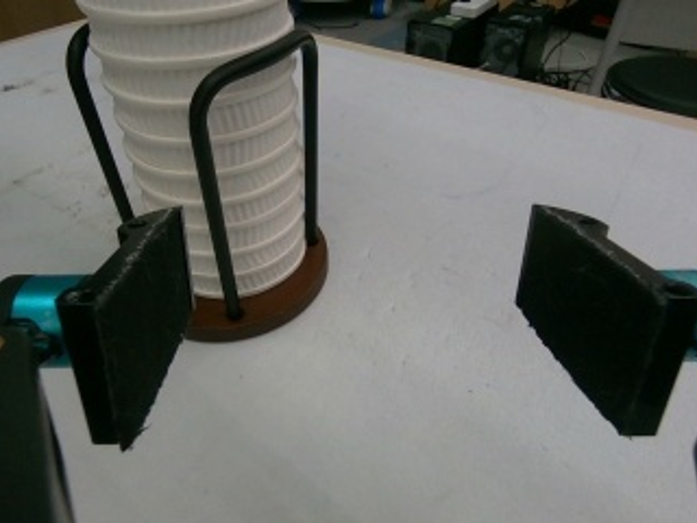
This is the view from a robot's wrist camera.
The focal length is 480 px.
pixel [358, 134] depth from viewpoint (centimeters) = 38
pixel [323, 127] z distance from camera (centimeters) = 39
z offset pixel [595, 46] from pixel [414, 312] (centimeters) = 199
more distant: pixel [336, 181] or pixel [617, 404] = pixel [336, 181]
camera-to-pixel [465, 147] distance (centimeters) = 37
